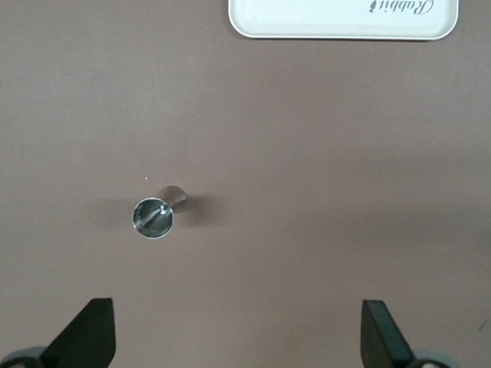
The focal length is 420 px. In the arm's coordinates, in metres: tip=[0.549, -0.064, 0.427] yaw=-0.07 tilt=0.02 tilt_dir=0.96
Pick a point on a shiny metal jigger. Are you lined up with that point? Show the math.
Shiny metal jigger: pixel (153, 215)
Where the gripper would land: (254, 188)
Error right in the picture ≈ -0.115 m
Error up in the picture ≈ -0.016 m
Picture right, in the arm's axes = (cos(yaw), sin(yaw)) = (cos(-0.07), sin(-0.07)) = (0.998, -0.070)
Picture up, in the arm's axes = (-sin(yaw), cos(yaw)) = (0.070, 0.998)
Move = error right × picture right + error up × picture up = -0.115 × (0.998, -0.070) + (-0.016) × (0.070, 0.998) = (-0.116, -0.008) m
New position = tip + move = (0.549, -0.064) + (-0.116, -0.008) = (0.433, -0.072) m
Distance to move = √((-0.116)² + (-0.008)²) = 0.116 m
Lined up (within 0.02 m)? 0.116 ≥ 0.02, so no
